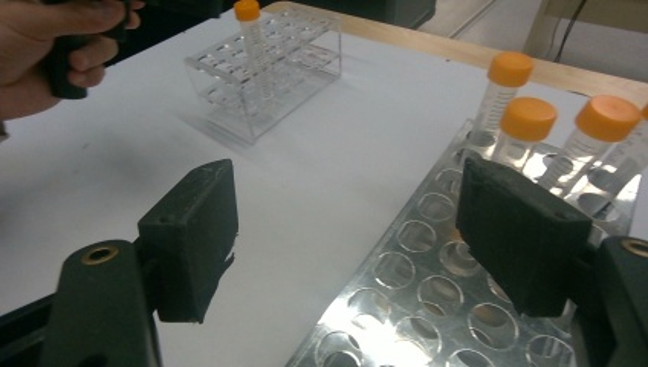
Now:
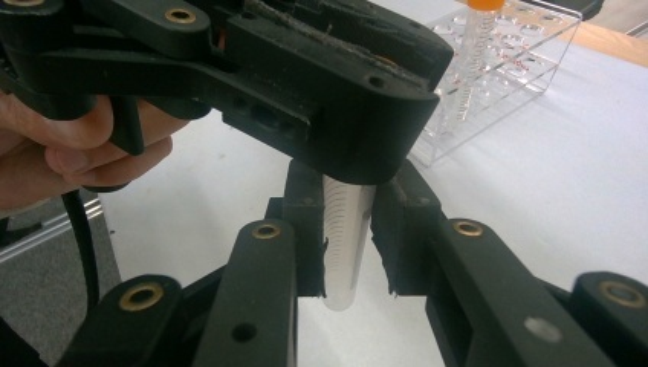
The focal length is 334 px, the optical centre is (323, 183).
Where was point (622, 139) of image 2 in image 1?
[388, 99]
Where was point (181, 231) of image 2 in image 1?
[38, 238]
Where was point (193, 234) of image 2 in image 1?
[50, 238]
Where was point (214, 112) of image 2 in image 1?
[65, 137]
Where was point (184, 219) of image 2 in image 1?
[40, 228]
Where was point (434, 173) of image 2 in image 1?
[257, 147]
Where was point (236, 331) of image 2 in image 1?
on the gripper
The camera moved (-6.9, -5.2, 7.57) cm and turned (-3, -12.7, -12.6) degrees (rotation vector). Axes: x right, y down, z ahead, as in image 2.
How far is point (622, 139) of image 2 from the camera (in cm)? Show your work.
In image 1: (388, 99)
Lens distortion: small
Corrected for the turn = (388, 99) rotated by (3, 12.7, 12.6) degrees = (492, 99)
Shift in x = 492 - 622 = -130 px
Pixels from centre = 492 - 323 = 169 px
Depth = (focal length · move right - pixels from centre · move ahead) / shift = (334 · (-6.9) - 169 · 7.57) / (-130) = (-2304.6 - 1279.33) / (-130) = -3583.93 / (-130) = 27.6 cm
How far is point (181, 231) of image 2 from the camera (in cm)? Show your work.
In image 1: (38, 238)
Lens distortion: small
Corrected for the turn = (38, 238) rotated by (3, 12.7, 12.6) degrees = (145, 167)
Shift in y = 167 - 231 = -64 px
Pixels from centre = 167 - 183 = -16 px
Depth = (focal length · move down - pixels from centre · move ahead) / shift = (334 · (-5.2) - (-16) · 7.57) / (-64) = (-1736.8 - (-121.12)) / (-64) = -1615.68 / (-64) = 25.2 cm
